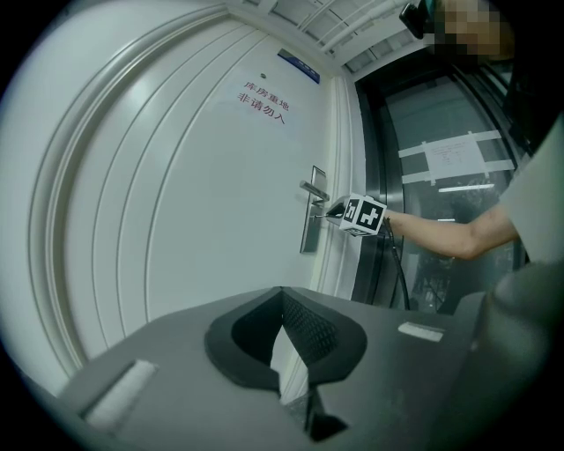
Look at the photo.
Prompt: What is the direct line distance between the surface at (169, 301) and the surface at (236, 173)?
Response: Just about 391 mm.

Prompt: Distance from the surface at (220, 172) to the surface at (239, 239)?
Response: Straight line: 188 mm.

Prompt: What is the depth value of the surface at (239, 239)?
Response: I'd estimate 349 mm.

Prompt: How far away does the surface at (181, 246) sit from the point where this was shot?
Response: Estimated at 276 mm.

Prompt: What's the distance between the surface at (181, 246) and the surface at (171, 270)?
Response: ~70 mm

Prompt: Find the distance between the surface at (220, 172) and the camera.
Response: The surface at (220, 172) sits about 324 mm away.

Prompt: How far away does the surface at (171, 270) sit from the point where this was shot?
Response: Roughly 260 mm from the viewpoint.

